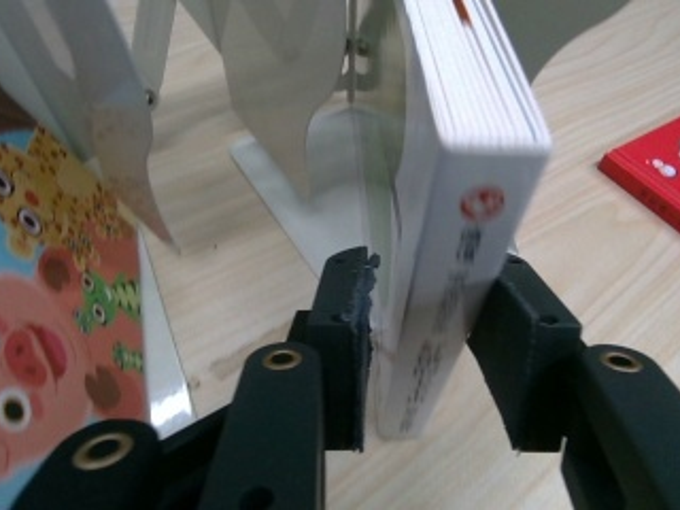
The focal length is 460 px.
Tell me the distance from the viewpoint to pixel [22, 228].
14.3 centimetres
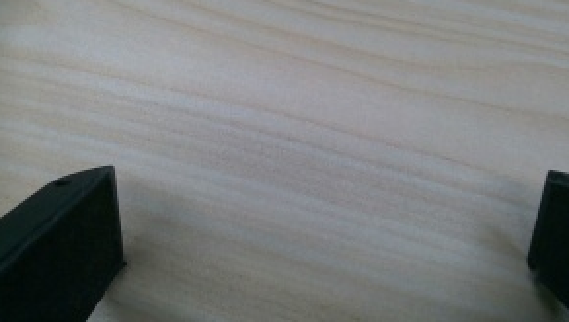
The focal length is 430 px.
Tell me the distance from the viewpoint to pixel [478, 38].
12.6 centimetres
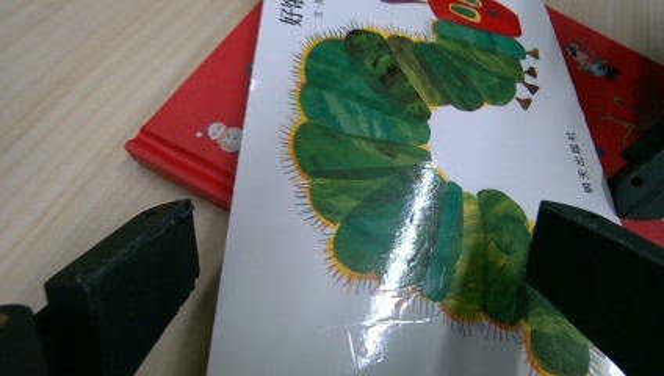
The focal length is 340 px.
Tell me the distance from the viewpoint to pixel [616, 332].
6.5 centimetres
